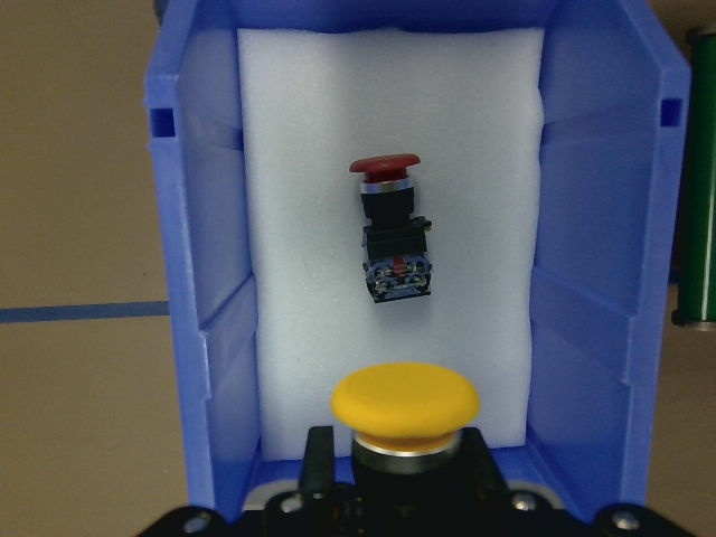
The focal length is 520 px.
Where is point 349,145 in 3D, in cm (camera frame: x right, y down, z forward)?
(-0.7, -7.2, 30.0)

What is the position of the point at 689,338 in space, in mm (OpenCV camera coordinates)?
(232, 48, 365)

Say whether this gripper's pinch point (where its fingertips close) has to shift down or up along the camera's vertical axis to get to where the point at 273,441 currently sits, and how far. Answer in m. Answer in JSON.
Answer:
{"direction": "down", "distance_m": 0.051}

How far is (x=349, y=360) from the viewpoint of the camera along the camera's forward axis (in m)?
0.324

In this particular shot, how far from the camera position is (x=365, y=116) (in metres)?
0.297

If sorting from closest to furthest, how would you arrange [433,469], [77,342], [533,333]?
[433,469] < [533,333] < [77,342]

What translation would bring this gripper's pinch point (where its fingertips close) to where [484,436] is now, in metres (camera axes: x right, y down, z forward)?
(0.068, 0.050, 0.176)

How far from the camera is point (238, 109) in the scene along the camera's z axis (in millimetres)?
290

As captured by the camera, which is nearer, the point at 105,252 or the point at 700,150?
the point at 700,150

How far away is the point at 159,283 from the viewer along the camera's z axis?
34.1cm

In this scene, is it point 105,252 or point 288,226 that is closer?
point 288,226

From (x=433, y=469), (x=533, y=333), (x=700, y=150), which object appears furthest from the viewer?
(x=533, y=333)

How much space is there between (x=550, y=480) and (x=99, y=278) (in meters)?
0.306

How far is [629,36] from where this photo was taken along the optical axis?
211 millimetres

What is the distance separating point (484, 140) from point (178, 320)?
198 millimetres

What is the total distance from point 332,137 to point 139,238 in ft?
0.471

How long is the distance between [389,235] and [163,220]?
12.2 cm

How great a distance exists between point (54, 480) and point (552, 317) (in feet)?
1.160

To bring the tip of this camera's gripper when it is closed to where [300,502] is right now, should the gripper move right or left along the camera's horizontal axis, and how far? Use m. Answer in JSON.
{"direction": "left", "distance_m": 0.025}

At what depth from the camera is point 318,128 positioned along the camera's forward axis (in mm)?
298

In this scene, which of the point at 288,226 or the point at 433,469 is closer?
the point at 433,469

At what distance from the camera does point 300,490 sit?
0.383ft

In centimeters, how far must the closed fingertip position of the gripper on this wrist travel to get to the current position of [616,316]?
12.2

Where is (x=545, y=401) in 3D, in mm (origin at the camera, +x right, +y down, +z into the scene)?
(109, 77, 307)

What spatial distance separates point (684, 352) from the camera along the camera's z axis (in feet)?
1.204

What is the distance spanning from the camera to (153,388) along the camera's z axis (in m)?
0.354

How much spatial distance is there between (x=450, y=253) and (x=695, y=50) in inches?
6.46
